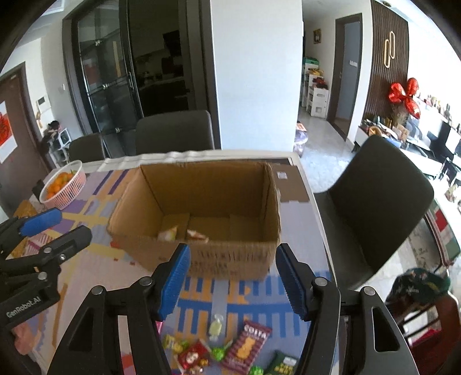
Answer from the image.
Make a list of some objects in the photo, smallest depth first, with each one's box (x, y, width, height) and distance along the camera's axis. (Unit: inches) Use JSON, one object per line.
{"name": "brown cardboard box", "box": [107, 161, 173, 119], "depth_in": 14.7}
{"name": "dark gray chair", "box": [136, 110, 78, 45], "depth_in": 26.9}
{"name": "white storage drawer", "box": [308, 87, 21, 17], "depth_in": 103.6}
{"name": "white storage drawer", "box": [307, 102, 19, 16], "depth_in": 112.7}

